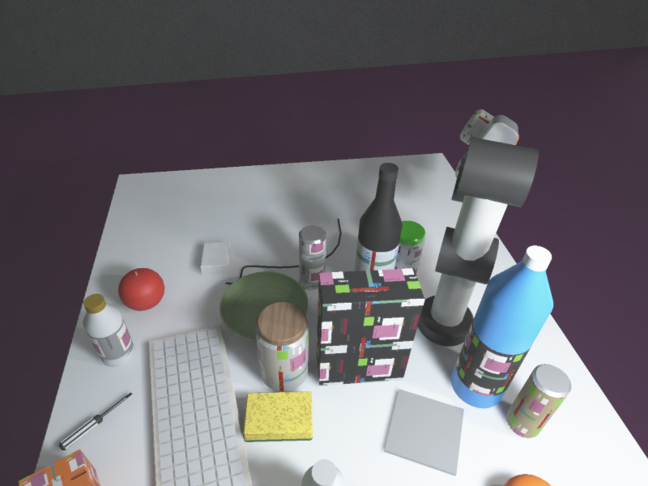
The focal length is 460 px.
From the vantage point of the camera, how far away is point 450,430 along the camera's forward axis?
71.8 centimetres

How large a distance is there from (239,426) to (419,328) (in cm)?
36.8

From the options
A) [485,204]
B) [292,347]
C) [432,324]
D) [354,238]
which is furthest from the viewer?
[354,238]

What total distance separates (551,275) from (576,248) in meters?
0.280

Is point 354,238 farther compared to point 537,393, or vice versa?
point 354,238

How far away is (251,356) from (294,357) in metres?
0.143

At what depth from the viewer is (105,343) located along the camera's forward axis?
74.8cm

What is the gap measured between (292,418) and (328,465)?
6.32 inches

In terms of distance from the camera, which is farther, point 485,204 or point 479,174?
point 485,204

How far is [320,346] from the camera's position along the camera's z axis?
0.713m

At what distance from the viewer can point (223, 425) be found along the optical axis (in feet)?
2.314

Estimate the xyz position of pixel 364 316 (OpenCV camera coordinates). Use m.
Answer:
(0.058, 0.106, 0.659)

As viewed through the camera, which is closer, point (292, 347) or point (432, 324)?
point (292, 347)

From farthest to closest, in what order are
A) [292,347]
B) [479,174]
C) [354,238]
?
1. [354,238]
2. [292,347]
3. [479,174]

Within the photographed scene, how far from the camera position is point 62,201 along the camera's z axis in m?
2.467

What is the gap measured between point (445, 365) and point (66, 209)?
228.1 centimetres

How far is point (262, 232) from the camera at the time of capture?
106.3 cm

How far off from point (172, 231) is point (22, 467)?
1040 mm

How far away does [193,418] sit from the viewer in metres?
0.711

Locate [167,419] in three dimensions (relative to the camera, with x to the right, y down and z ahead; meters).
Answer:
(-0.242, 0.274, 0.708)

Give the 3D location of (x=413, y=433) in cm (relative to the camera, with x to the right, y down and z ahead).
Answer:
(13.9, 29.7, 71.3)

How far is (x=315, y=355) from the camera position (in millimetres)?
822

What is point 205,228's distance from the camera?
1068mm
